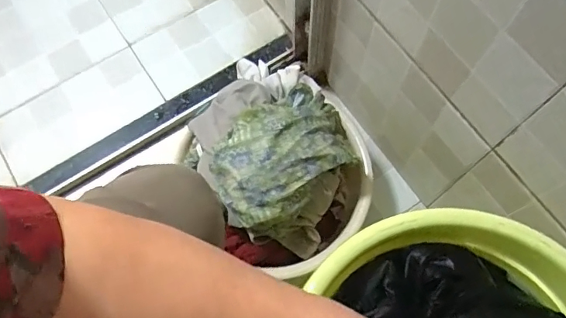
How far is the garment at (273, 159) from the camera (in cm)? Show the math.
Edge pixels: (332, 106), (228, 211)
Actual span ~ 20.9 cm
Span in pixels = sqrt((332 - 228)**2 + (211 - 106)**2) = 148 px
Focal length ~ 460 px
Distance from the camera = focal length * actual span / span in pixels = 460 * 20.9 / 148 = 65.0 cm
